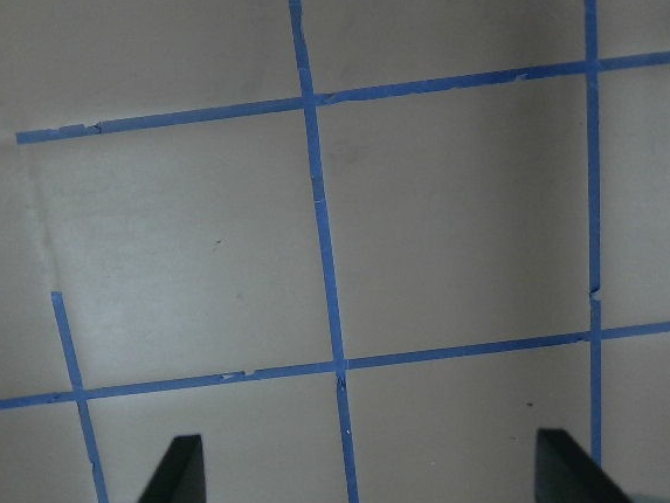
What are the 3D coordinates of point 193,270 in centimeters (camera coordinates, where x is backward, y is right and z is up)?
(-48.1, -12.6, -1.7)

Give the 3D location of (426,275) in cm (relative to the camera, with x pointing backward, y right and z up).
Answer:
(-48.7, 8.1, -2.1)

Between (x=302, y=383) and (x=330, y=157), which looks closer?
(x=330, y=157)

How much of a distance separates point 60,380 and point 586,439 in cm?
50.1

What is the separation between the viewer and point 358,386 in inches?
20.06

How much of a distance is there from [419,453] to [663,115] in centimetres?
37.2

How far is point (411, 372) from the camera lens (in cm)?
50.8

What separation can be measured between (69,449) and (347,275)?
31.7cm

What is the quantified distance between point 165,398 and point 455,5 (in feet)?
1.403

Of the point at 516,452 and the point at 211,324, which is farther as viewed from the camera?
the point at 516,452

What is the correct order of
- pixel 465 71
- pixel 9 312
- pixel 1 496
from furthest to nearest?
1. pixel 1 496
2. pixel 9 312
3. pixel 465 71

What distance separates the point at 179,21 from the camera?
43.6cm

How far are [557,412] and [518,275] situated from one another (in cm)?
14.2

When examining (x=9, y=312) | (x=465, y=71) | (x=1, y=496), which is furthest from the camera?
(x=1, y=496)

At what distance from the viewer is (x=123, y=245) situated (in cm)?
47.5

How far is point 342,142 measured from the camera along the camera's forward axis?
18.11 inches

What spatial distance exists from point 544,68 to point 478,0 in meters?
0.077

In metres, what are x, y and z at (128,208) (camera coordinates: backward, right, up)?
(-0.468, -0.179, 0.037)

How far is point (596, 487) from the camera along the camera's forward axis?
0.116 metres

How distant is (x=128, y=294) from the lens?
48.5cm

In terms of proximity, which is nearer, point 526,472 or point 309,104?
point 309,104

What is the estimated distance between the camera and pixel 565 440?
137 millimetres

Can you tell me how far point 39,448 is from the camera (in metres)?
0.516
